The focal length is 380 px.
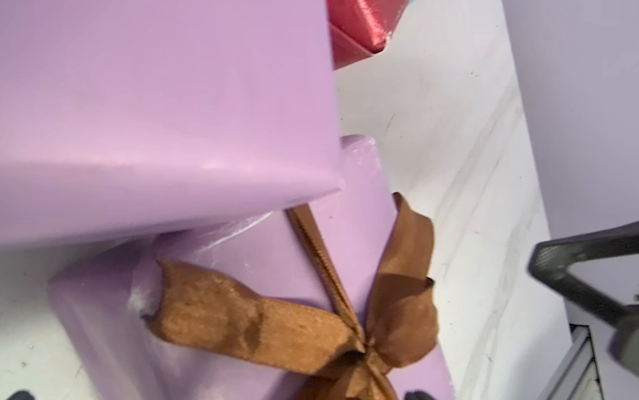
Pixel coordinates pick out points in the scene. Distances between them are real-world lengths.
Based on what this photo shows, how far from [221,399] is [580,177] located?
67.6cm

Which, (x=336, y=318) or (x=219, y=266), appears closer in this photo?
(x=219, y=266)

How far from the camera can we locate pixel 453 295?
40.0 centimetres

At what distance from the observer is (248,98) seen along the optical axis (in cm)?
6.1

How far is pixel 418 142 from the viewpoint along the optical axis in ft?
1.27

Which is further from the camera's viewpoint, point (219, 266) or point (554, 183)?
point (554, 183)

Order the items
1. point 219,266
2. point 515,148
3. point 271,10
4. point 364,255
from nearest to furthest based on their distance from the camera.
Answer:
point 271,10, point 219,266, point 364,255, point 515,148

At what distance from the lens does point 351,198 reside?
167mm

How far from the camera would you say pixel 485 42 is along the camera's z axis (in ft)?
1.79

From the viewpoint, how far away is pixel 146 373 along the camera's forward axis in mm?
104

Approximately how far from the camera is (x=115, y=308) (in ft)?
0.34

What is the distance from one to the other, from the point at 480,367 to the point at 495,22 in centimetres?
41.3

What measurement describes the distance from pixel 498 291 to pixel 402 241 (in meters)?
0.34

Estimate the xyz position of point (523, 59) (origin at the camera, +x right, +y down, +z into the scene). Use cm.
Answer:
(29.3, -19.9, 67.1)

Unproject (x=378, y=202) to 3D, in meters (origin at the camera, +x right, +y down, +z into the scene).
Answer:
(0.023, 0.001, 0.180)

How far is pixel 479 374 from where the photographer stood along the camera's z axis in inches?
16.44

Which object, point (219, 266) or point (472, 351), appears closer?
point (219, 266)

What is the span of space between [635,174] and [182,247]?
2.229ft

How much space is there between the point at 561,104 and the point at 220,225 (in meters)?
0.66

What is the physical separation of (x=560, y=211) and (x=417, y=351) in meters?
0.60

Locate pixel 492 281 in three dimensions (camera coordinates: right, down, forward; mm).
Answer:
(174, 81, 468)

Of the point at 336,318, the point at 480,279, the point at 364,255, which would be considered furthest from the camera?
the point at 480,279

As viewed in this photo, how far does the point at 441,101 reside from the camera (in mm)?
432
